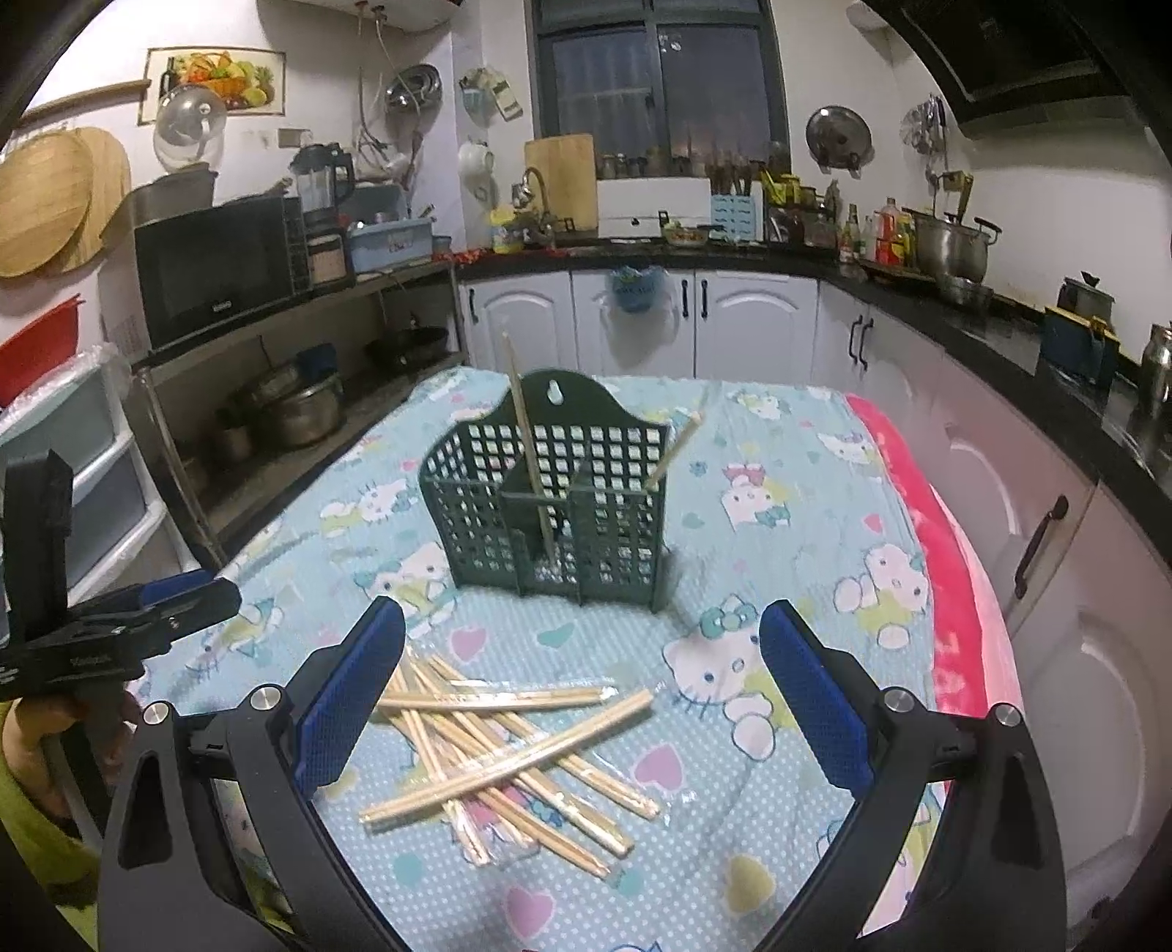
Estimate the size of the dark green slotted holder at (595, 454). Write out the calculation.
True size ≈ 17.6 cm
Edge pixels: (533, 592), (555, 370)
Size in the image = √((555 - 533)² + (592 - 370)²) = 223 px
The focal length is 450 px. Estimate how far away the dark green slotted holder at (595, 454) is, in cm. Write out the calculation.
Depth = focal length × true size / size in the image = 450 × 17.6 / 223 = 35.5 cm
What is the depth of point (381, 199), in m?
1.230
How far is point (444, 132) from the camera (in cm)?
140.2
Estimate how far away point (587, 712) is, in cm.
26.1
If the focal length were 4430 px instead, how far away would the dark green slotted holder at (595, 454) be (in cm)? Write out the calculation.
Depth = focal length × true size / size in the image = 4430 × 17.6 / 223 = 349.6 cm
